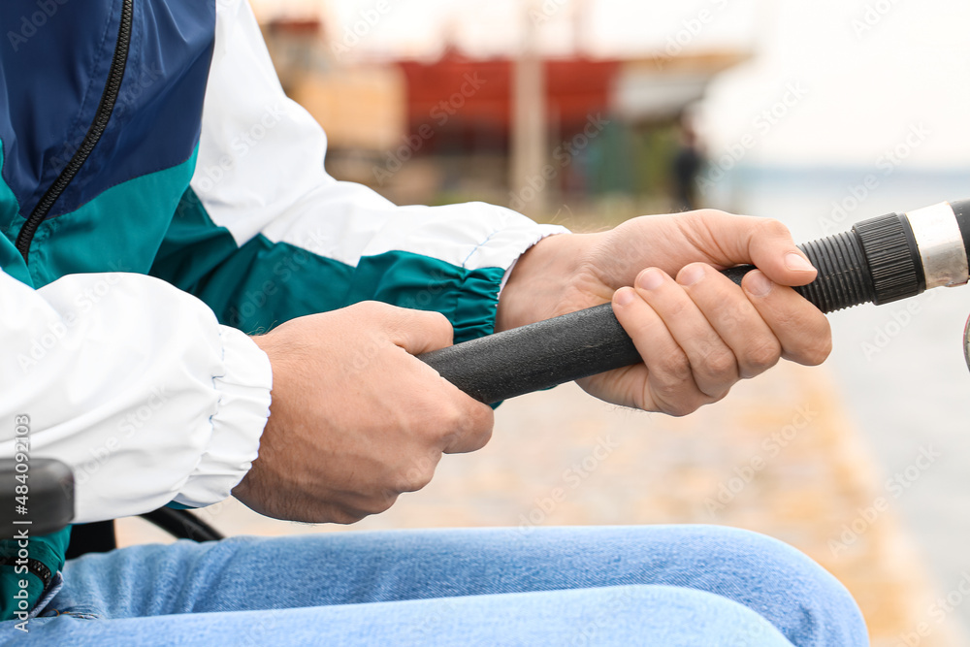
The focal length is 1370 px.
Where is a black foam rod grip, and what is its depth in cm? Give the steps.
Location: (606, 335)
Opposite edges: (447, 377), (897, 222)
Size in the image = √((897 - 447)² + (377 - 222)²) = 476 px
Real size ≈ 15.5 cm
Depth = focal length × real size / size in the image = 1370 × 15.5 / 476 = 44.6 cm
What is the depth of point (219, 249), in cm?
53.5
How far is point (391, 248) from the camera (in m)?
0.524
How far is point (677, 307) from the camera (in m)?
0.473
